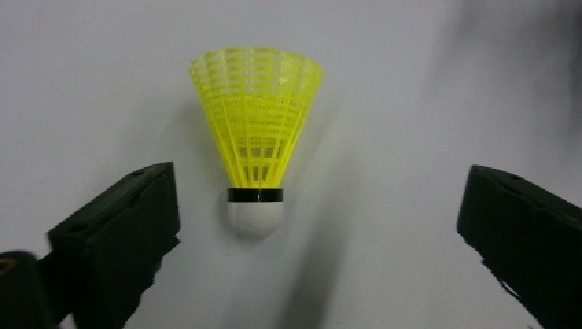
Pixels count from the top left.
**Is it the case that the yellow shuttlecock located at 254,129 is closer to the camera than the spot at pixel 481,206? Return a boolean.**
False

**What is the true 3D distance from the spot at pixel 275,228 to the yellow shuttlecock located at 254,129? [mm]**
About 46 mm

**For the spot at pixel 190,274 and the spot at pixel 459,203, which is farther from the camera?**
The spot at pixel 459,203

**Give the depth of the spot at pixel 110,228 relative to the camera. [mm]**
About 62 mm

